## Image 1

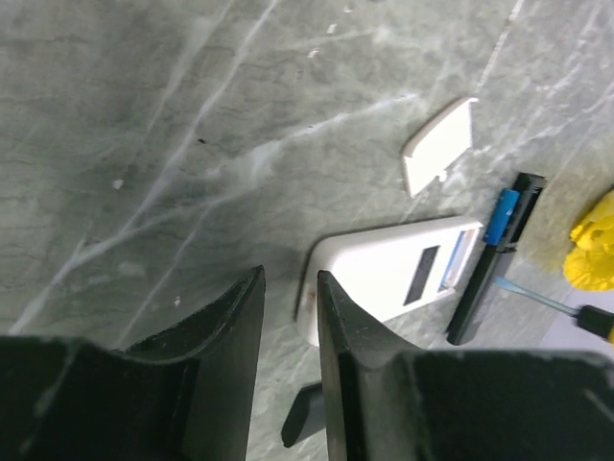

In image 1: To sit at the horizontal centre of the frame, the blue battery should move left.
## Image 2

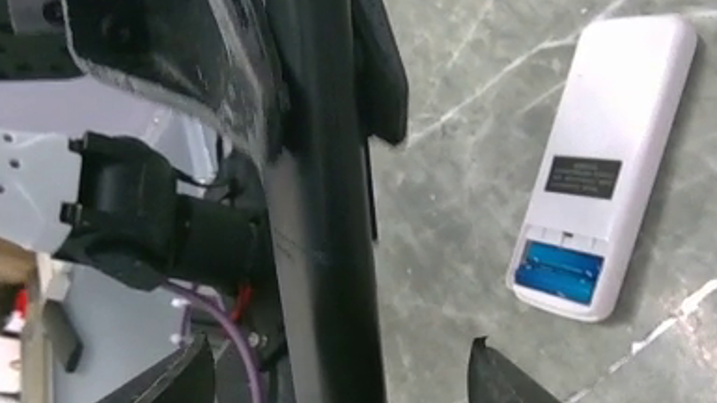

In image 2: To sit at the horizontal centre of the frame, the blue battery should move left.
